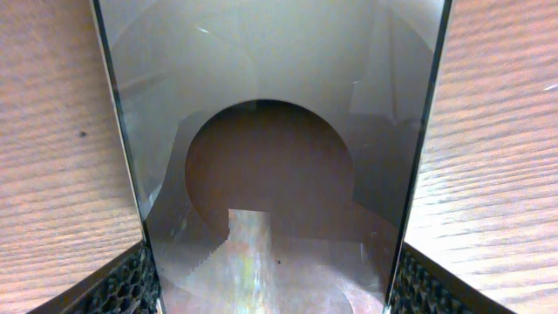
- proximity winner the surface at (431, 189) vs the surface at (205, 185): the surface at (205, 185)
- range to the surface at (5, 211): 11 cm
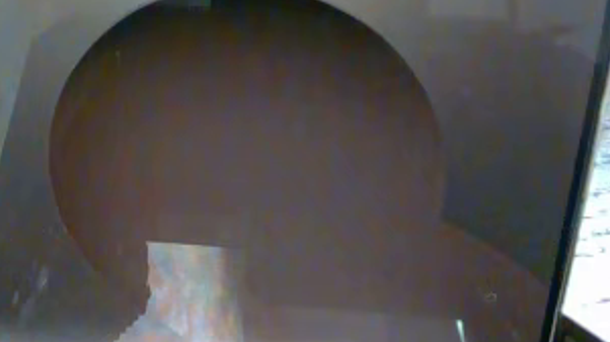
- range to the surface at (345, 9): 7 cm
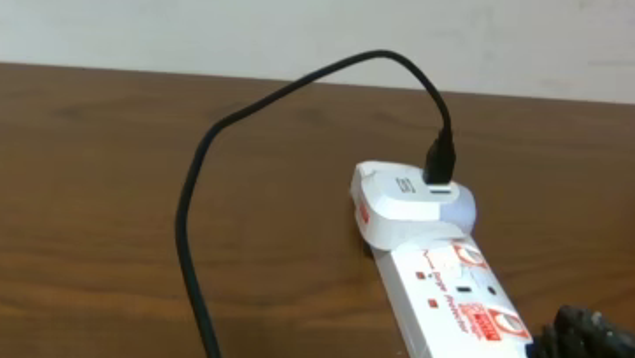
- range to the surface at (134, 244): 37 cm
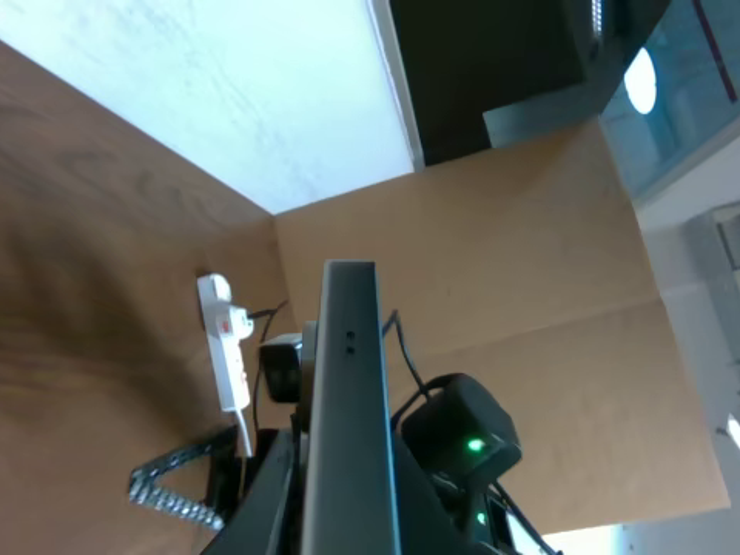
- range to the surface at (67, 307): 48 cm
